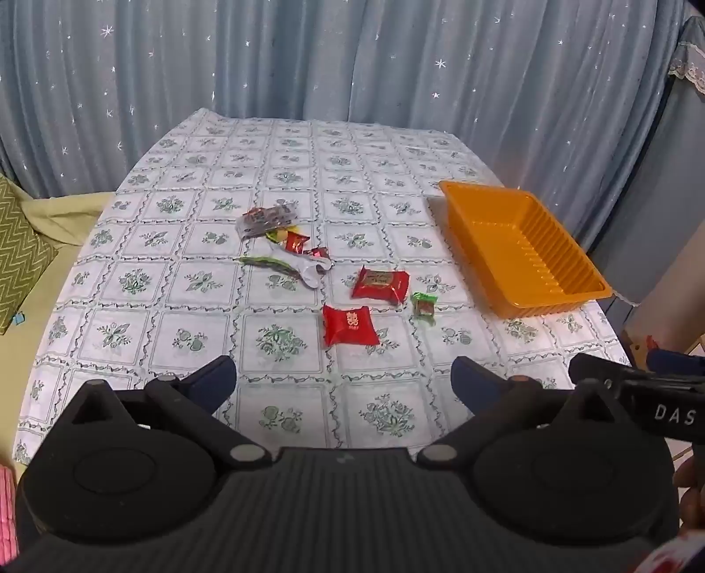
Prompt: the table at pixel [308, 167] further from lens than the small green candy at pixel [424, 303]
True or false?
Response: true

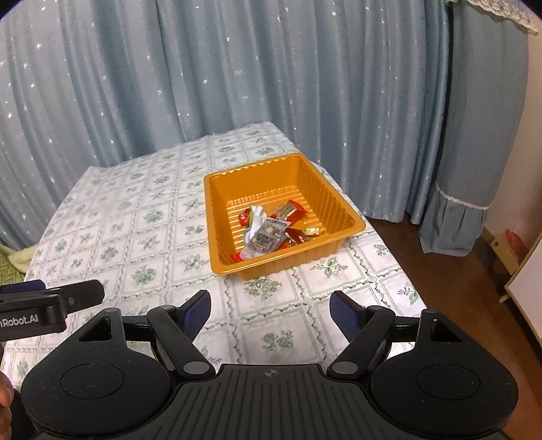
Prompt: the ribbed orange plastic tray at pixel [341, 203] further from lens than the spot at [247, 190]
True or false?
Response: false

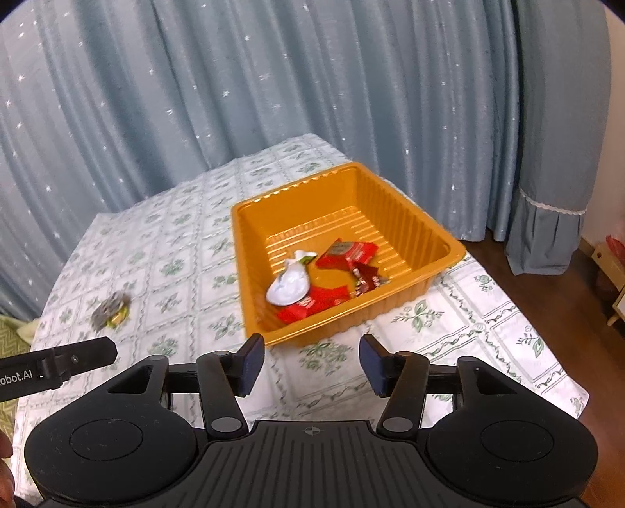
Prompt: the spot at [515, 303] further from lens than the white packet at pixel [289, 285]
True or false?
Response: true

